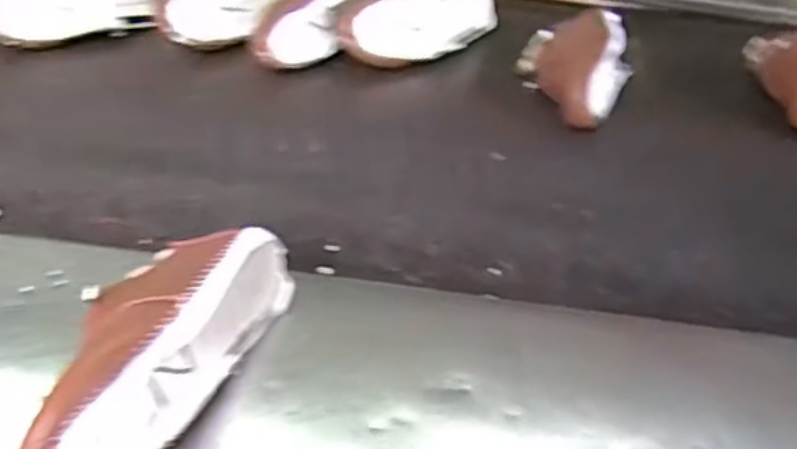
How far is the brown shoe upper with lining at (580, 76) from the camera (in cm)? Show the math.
Endpoints: (589, 8), (588, 129)
Real span ≈ 13.9 cm
Apparent span = √((589 - 588)² + (129 - 8)²) = 121 px
Focal length ≈ 780 px
Distance = focal length · real span / apparent span = 780 · 13.9 / 121 = 89.6 cm
